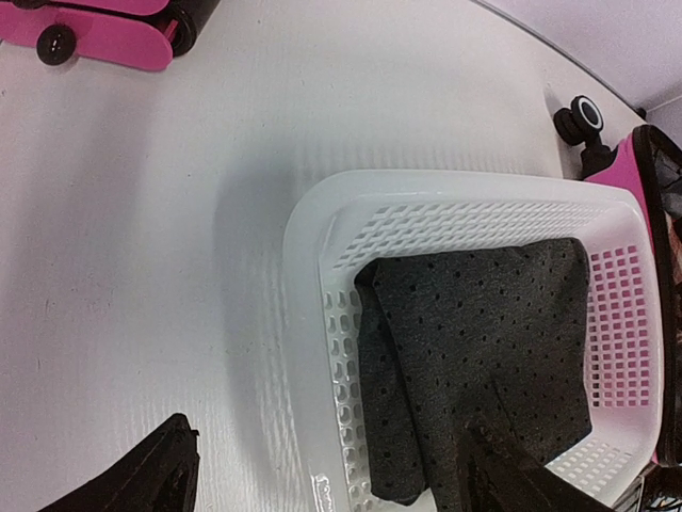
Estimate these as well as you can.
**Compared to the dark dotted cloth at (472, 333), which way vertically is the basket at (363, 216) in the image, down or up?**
Up

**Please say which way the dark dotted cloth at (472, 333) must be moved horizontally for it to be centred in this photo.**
Left

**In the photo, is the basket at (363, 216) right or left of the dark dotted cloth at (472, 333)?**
Left

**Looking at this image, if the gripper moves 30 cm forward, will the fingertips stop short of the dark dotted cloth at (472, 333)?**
No

